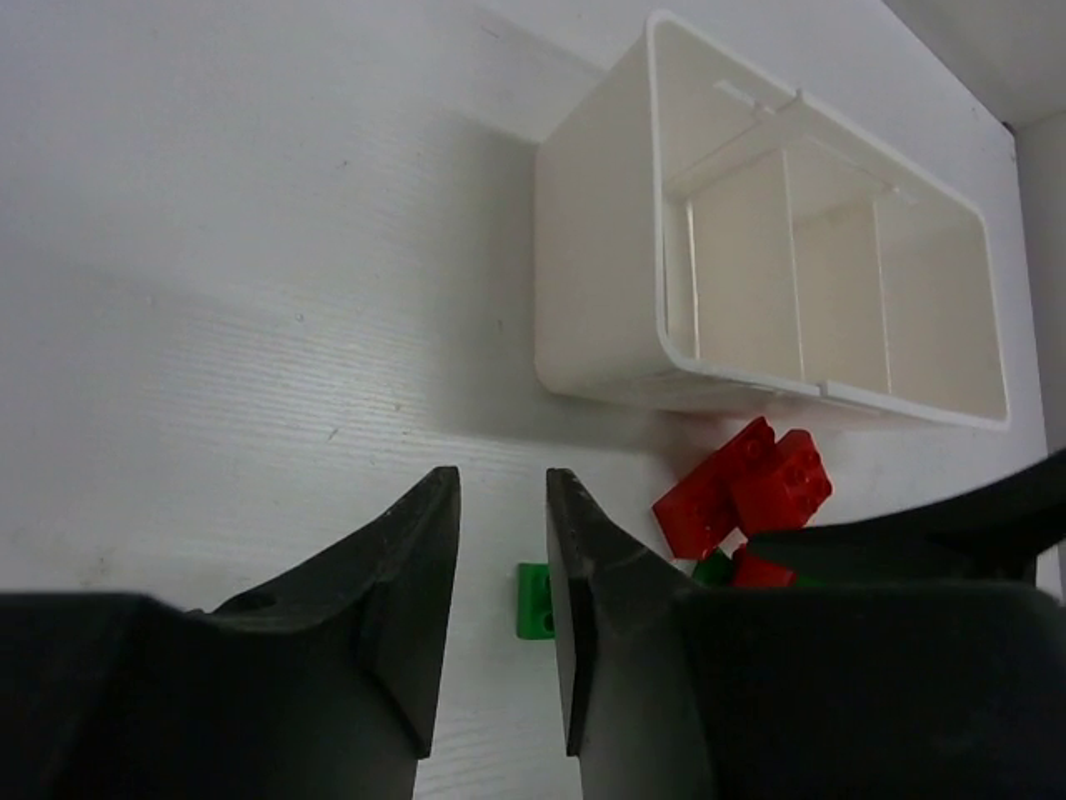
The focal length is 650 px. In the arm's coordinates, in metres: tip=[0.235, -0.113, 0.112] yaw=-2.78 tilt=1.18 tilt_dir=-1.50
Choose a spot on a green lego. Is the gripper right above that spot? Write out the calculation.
Green lego: at (535, 624)
Spot straight below the gripper: (347, 506)
Gap right in the image ≈ 0.079 m
Gap up in the image ≈ -0.047 m
Image right, in the arm's axes = (cos(yaw), sin(yaw)) = (cos(-2.78), sin(-2.78)) = (-0.935, -0.354)
Image up, in the arm's axes = (-sin(yaw), cos(yaw)) = (0.354, -0.935)
Move = gap right × image right + gap up × image up = 0.079 × (-0.935, -0.354) + (-0.047) × (0.354, -0.935) = (-0.091, 0.016) m
Goal = tip + move = (0.235, -0.113) + (-0.091, 0.016) = (0.144, -0.097) m
Distance to move = √((-0.091)² + 0.016²) = 0.092 m
Lined up (within 0.02 m)? 0.092 ≥ 0.02, so no
